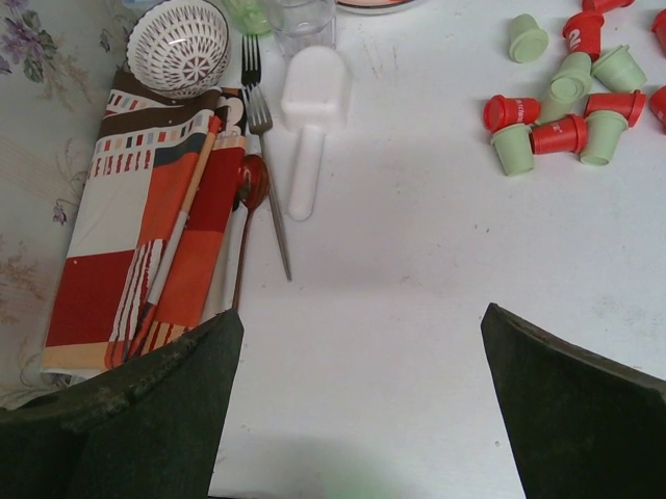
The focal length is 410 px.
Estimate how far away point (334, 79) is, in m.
0.41
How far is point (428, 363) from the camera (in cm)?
35.7
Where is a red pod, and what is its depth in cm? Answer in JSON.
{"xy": [565, 135], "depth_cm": 37.2}
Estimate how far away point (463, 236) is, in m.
0.39
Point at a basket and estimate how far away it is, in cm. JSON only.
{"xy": [179, 41], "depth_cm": 45.2}
